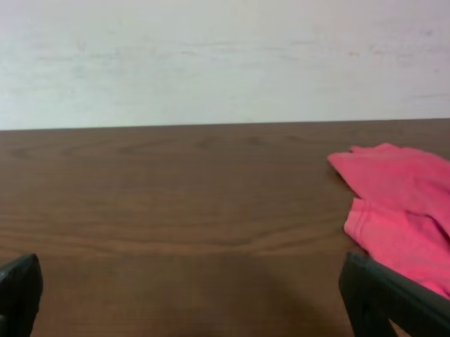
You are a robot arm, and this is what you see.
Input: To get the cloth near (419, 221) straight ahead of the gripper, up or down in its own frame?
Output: down
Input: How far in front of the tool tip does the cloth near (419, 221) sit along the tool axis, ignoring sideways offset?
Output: 204 mm
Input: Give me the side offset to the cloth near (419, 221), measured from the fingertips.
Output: right 250 mm
